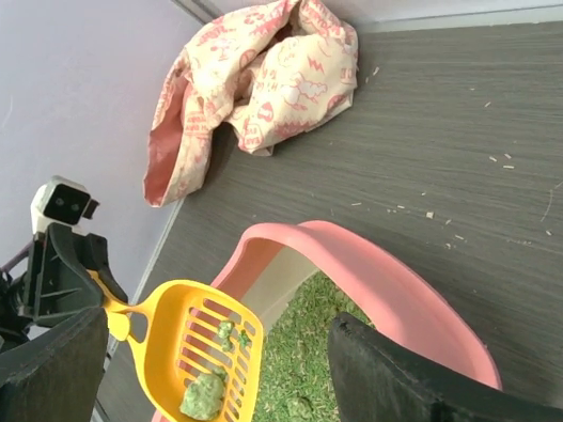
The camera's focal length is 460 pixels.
range to the yellow plastic scoop from gripper tips (centimeters)	21.2
